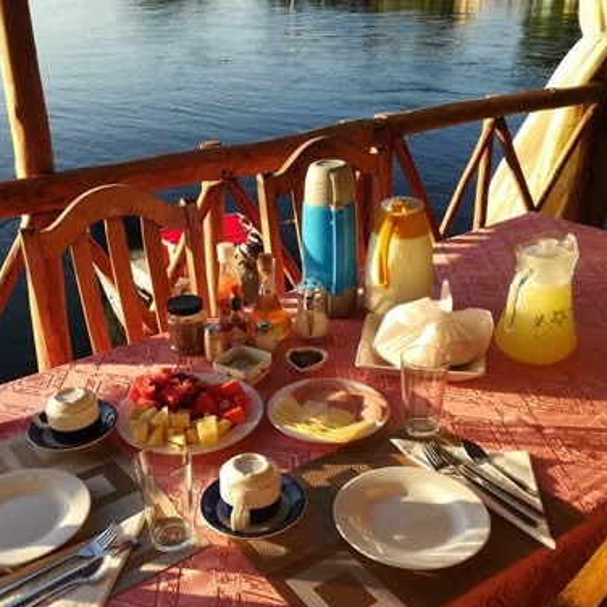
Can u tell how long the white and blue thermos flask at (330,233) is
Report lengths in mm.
332 mm
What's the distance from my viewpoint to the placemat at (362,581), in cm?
127.0 cm
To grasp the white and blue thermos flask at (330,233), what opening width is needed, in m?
0.116 m
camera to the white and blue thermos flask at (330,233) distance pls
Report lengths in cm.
195.4 cm
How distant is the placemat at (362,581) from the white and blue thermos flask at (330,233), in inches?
34.8 in
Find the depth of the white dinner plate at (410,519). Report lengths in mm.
1374 mm
